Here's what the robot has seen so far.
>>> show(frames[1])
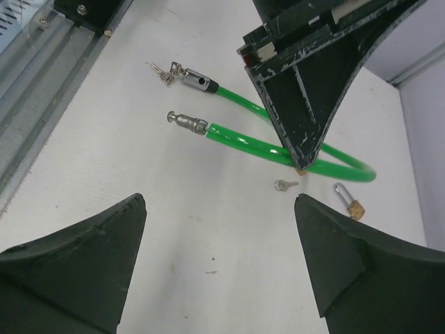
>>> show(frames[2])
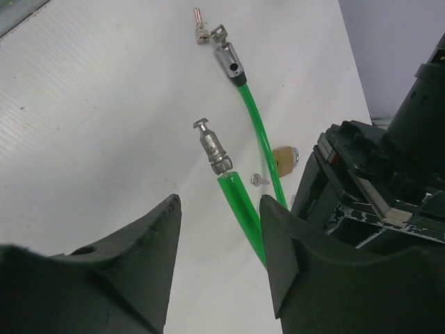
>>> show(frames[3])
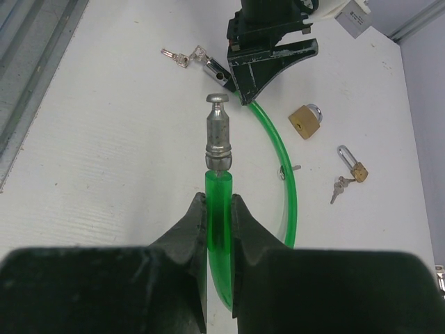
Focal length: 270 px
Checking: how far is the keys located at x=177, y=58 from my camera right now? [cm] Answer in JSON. {"value_cm": 38.2}
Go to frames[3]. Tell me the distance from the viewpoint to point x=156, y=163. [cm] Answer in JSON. {"value_cm": 32.5}
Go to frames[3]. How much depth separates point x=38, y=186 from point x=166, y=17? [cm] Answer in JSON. {"value_cm": 13.2}
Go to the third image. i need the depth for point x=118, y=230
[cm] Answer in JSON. {"value_cm": 28.6}
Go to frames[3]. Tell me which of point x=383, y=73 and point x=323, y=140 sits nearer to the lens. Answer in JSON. {"value": "point x=323, y=140"}
